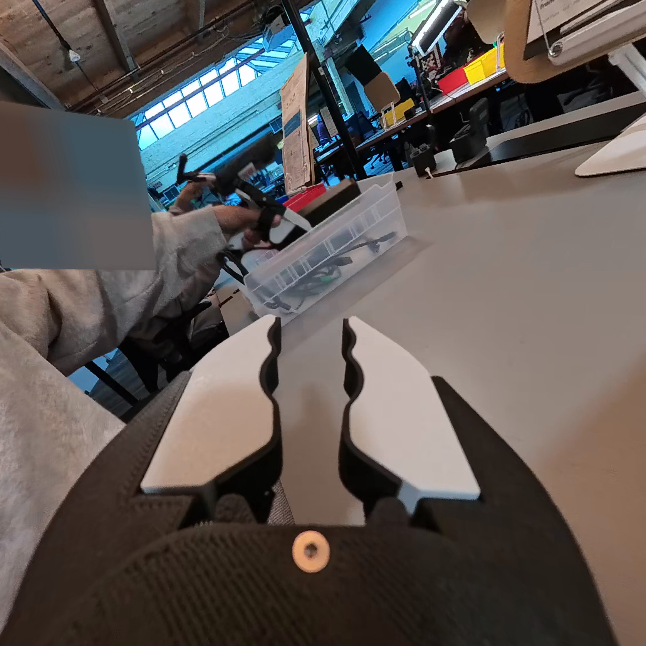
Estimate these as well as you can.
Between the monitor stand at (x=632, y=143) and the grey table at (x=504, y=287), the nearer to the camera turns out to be the grey table.
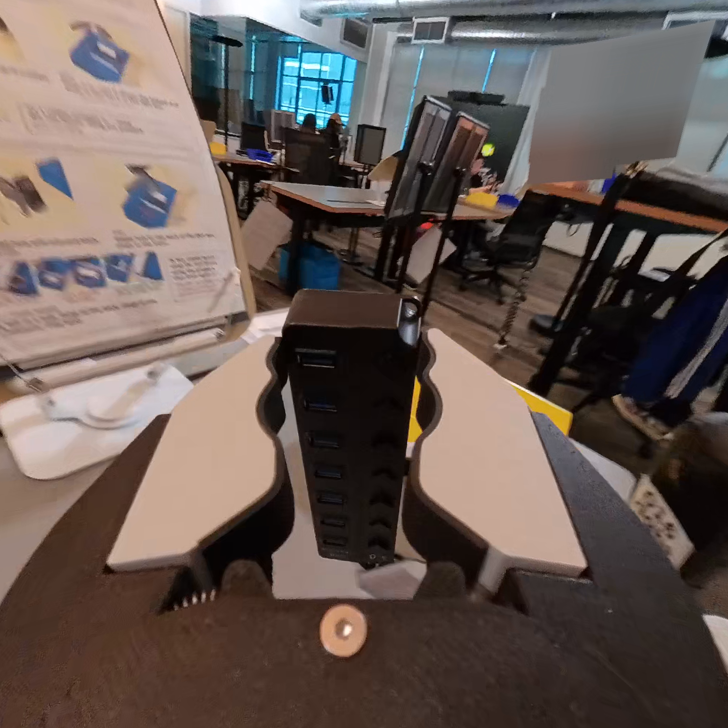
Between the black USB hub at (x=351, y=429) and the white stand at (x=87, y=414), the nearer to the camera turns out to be the black USB hub.
